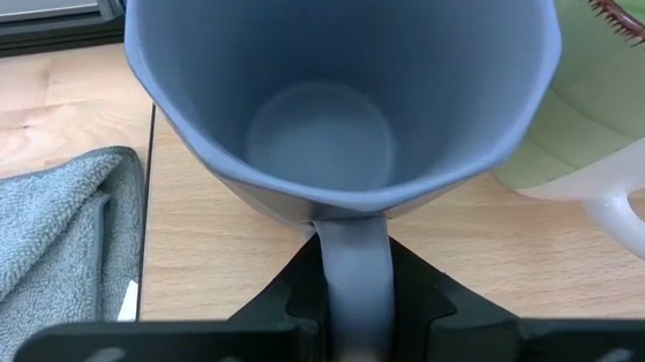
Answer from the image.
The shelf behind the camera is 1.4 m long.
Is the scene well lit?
Yes, the scene is brightly and fairly evenly lit.
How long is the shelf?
1.4 m
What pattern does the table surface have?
A light wood grain.
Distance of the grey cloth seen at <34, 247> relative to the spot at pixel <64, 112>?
Best guess: 10.2 centimetres.
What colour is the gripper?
The gripper is black.
